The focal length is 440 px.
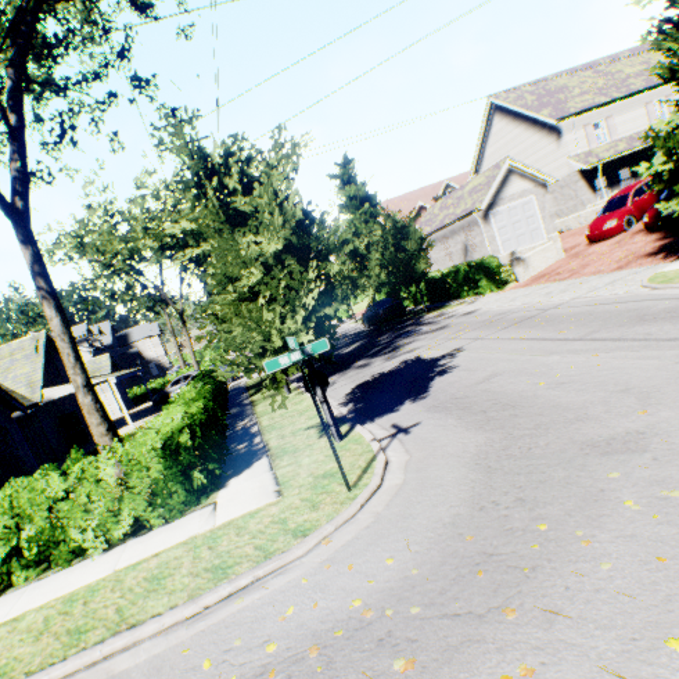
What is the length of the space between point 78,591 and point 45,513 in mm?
1723

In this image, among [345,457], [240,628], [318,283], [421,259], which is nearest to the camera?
[240,628]

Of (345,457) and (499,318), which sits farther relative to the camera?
(499,318)

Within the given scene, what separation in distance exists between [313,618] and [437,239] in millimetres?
34167

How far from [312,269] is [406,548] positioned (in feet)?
15.2

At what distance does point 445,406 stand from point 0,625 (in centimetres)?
843

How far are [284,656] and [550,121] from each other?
116 ft

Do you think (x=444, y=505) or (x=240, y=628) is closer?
(x=240, y=628)

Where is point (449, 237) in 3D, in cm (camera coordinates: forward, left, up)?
(3406, -803, 739)

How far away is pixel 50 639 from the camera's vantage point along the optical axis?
5246 millimetres

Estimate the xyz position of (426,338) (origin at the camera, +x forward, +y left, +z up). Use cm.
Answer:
(1848, -349, -4)

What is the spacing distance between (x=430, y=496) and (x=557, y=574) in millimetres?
2113

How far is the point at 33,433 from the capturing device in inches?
896

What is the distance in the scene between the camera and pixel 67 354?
13.3m

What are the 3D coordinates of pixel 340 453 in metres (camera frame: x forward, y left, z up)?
(8.31, 0.01, -2.20)

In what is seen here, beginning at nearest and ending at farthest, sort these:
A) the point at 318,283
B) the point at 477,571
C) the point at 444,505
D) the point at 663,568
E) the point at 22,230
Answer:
the point at 663,568
the point at 477,571
the point at 444,505
the point at 318,283
the point at 22,230

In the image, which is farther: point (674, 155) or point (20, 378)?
point (20, 378)

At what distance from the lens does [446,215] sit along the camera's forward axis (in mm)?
34370

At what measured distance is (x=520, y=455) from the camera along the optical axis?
6029mm

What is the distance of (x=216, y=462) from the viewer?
9091 mm

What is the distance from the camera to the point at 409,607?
390cm

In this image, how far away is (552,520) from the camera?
4469mm

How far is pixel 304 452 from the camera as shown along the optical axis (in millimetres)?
9162
